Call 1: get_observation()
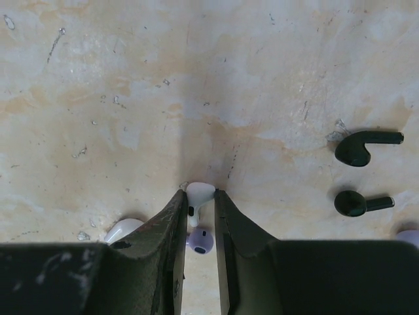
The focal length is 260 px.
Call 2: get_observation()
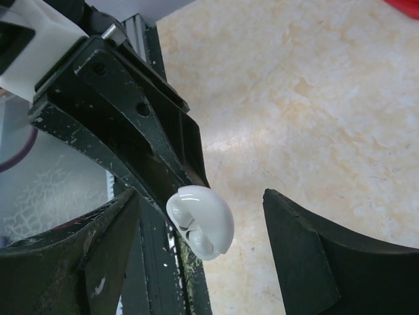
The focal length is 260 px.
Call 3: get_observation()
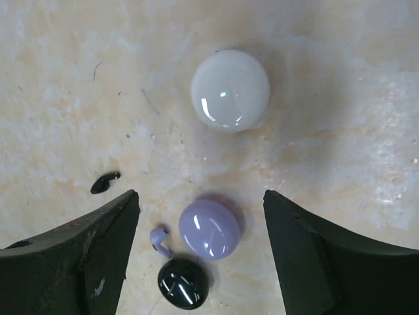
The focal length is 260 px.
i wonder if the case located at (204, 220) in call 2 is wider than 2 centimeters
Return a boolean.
true
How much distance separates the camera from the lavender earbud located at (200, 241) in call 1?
15.3 centimeters
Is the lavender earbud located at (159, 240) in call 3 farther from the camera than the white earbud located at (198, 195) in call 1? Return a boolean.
true
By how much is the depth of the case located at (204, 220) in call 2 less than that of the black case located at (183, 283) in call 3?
7.7 centimeters
